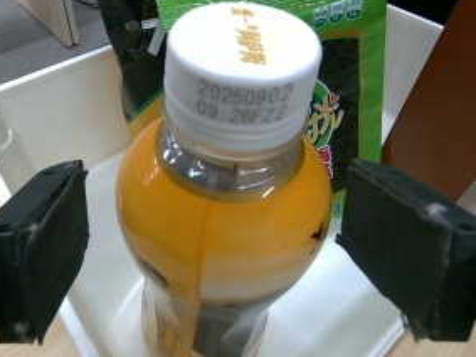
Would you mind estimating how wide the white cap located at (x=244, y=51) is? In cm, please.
2.8 centimetres.
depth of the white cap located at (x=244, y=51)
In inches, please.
2.6 inches.
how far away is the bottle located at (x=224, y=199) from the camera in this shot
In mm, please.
82 millimetres.
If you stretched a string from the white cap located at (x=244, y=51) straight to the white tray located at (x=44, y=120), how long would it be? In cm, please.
18.0 centimetres.
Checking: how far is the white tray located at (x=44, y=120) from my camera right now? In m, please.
0.219 metres.
